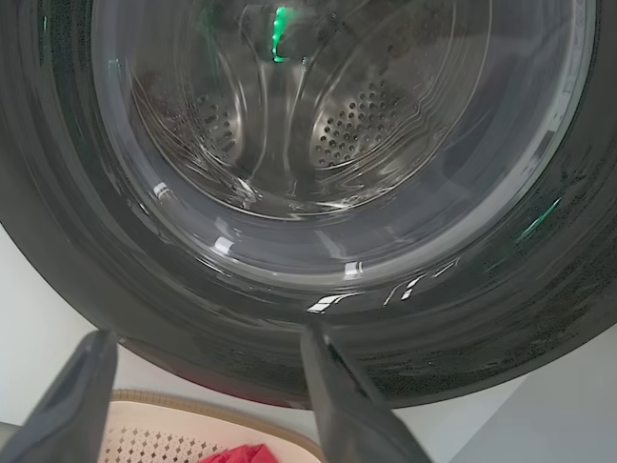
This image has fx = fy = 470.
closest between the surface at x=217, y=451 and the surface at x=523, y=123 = surface at x=523, y=123
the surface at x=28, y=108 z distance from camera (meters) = 0.266
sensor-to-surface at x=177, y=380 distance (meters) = 0.426
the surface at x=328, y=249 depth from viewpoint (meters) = 0.378
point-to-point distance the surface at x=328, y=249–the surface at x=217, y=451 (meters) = 0.246
